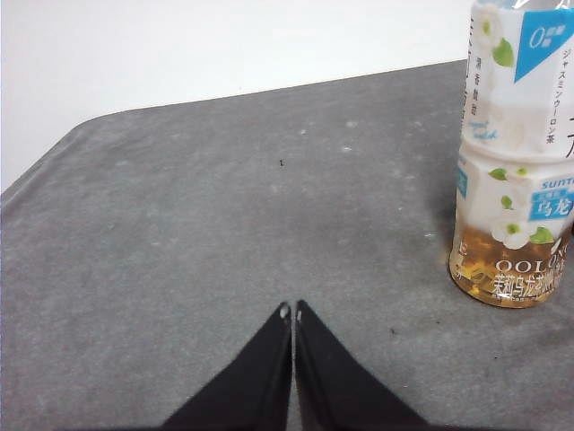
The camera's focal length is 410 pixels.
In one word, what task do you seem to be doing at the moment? Unclear
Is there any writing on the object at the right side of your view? Yes, there is writing printed on it.
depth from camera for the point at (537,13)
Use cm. Roughly 16.2 centimetres.
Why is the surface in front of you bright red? The surface isn't bright red; it's dark grey.
